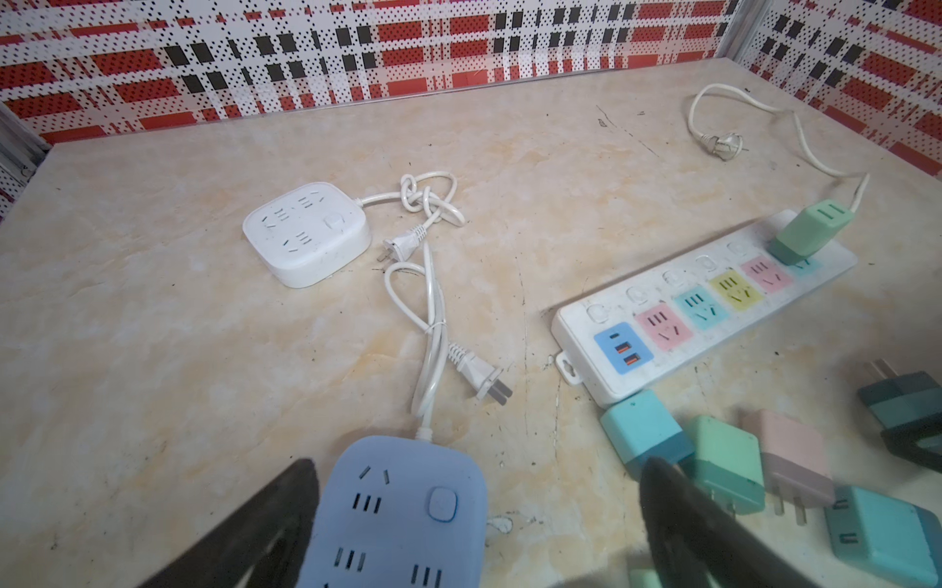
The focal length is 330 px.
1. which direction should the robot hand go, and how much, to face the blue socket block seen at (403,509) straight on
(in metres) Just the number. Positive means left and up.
[+0.042, -0.104]
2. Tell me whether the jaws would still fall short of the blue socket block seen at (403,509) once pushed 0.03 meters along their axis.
Yes
